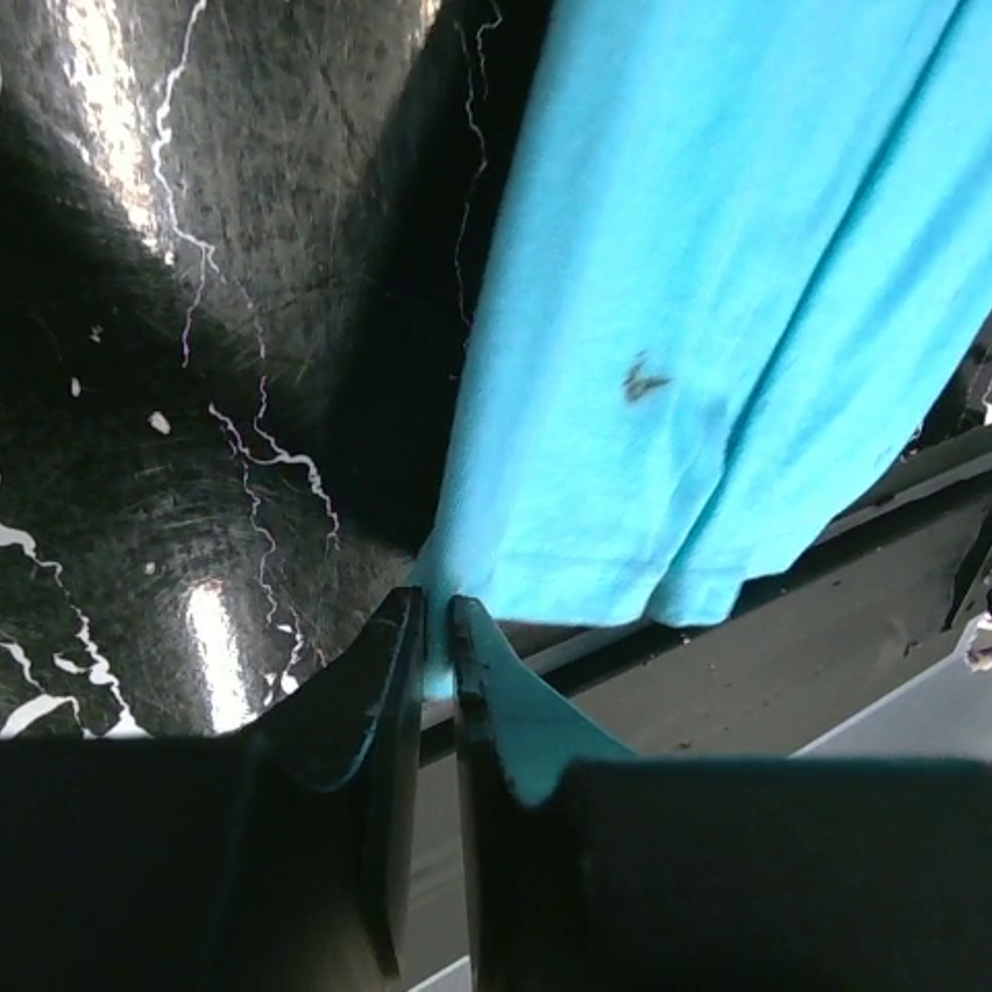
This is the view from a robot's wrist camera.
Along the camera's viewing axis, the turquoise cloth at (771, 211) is 0.177 m out.
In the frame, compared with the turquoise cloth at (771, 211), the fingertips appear lower.
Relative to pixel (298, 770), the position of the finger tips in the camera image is higher.
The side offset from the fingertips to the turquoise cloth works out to 0.073 m to the right.
